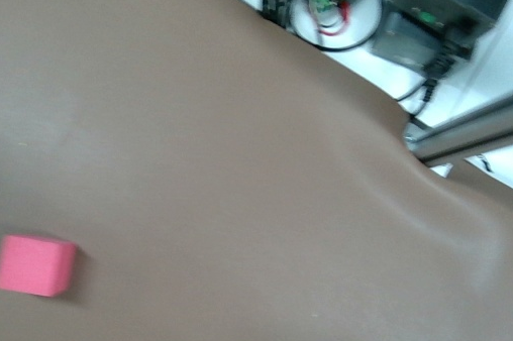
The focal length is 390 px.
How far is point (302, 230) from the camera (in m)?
0.52
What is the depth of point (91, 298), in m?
0.49
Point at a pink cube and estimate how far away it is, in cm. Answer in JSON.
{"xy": [34, 264], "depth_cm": 42.8}
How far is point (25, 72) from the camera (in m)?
0.49
